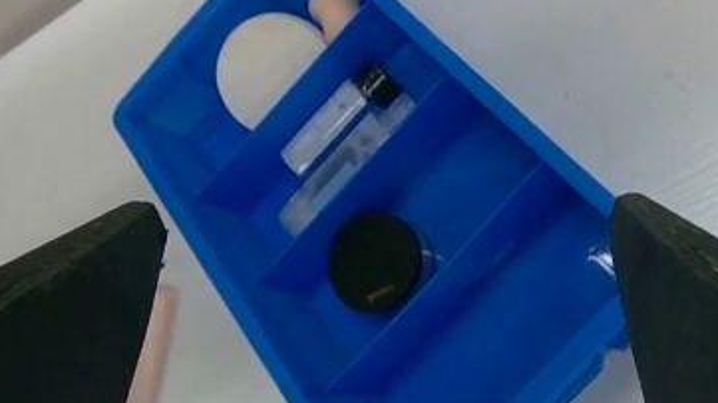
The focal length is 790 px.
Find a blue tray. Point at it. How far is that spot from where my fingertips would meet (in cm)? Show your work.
Where the fingertips would meet: at (384, 214), depth ≈ 14.9 cm
Blue tray: at (418, 400), depth ≈ 46.3 cm
Ahead = object depth − fingertip depth = 46.3 − 14.9 = 31.4 cm
Right of the fingertips ≈ 0.9 cm
Down from the fingertips ≈ 15.0 cm
Total distance = √(ahead² + right² + down²) = √(31.4² + 0.9² + 15.0²) = 34.8 cm
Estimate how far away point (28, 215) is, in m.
0.682
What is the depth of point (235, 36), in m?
0.546
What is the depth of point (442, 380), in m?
0.460
